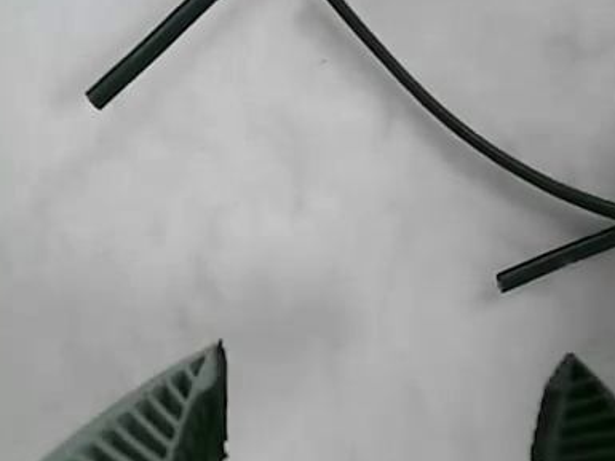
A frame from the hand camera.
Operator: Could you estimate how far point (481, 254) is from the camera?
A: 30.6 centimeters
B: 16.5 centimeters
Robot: B
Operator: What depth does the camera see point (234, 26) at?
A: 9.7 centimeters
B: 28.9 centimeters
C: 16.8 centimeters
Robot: C
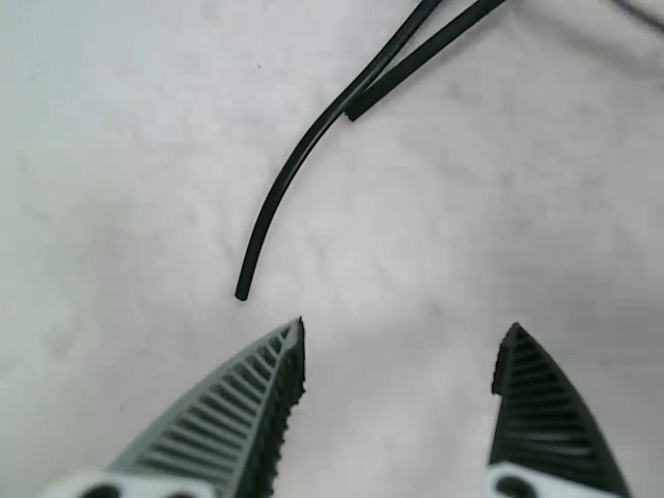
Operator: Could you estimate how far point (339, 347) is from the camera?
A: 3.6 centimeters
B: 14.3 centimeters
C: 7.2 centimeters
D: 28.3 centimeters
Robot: B
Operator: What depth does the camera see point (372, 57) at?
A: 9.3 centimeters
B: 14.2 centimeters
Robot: B
